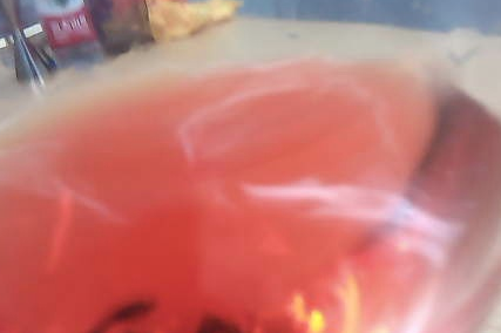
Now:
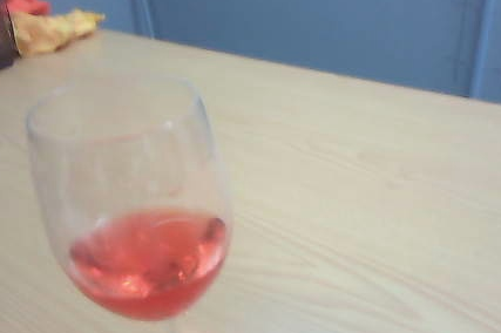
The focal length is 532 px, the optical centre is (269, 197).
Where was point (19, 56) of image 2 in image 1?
[153, 40]
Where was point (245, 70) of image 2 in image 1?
[404, 44]
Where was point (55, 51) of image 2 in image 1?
[190, 34]
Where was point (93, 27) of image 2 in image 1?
[230, 12]
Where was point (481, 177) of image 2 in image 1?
out of view
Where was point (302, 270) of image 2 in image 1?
out of view
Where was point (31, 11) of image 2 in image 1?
out of view
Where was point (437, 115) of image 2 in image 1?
out of view
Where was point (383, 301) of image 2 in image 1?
out of view
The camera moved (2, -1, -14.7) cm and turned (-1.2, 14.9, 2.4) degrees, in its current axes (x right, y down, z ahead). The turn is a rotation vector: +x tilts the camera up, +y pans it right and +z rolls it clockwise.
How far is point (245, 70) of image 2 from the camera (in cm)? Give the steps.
In image 1: (404, 44)
Lens distortion: small
Without the rotation = (404, 44) rotated by (1.2, -14.9, -2.4) degrees = (257, 34)
Disparity in y = 34 - 70 = -36 px
Pixels from centre = 34 - 197 = -163 px
Depth = (focal length * move down - pixels from centre * move ahead) / disparity = (532 * (-1) - (-163) * (-14.7)) / (-36) = (-532 - 2396.1) / (-36) = -2928.1 / (-36) = 81.3 cm
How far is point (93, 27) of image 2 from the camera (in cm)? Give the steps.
In image 1: (230, 12)
Lens distortion: small
Without the rotation = (230, 12) rotated by (1.2, -14.9, -2.4) degrees = (75, -7)
Disparity in y = -7 - 27 = -34 px
Pixels from centre = -7 - 197 = -204 px
Depth = (focal length * move down - pixels from centre * move ahead) / disparity = (532 * (-1) - (-204) * (-14.7)) / (-34) = (-532 - 2998.8) / (-34) = -3530.8 / (-34) = 103.8 cm
